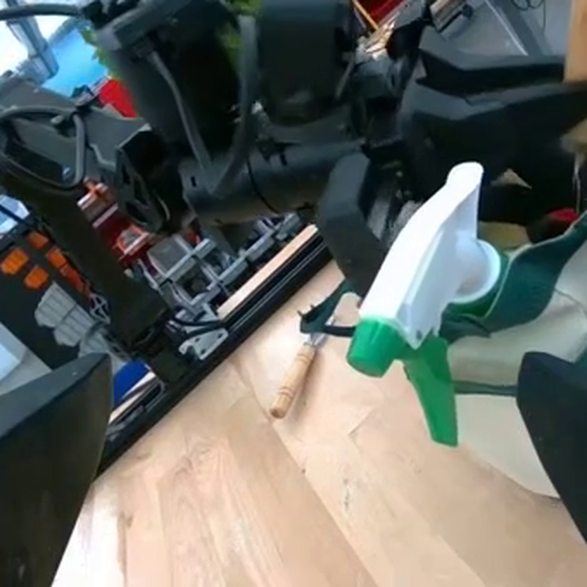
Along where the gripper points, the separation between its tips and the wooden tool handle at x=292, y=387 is 14.9in.
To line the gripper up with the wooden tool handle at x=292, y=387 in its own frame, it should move 0.8in right and 9.3in down.
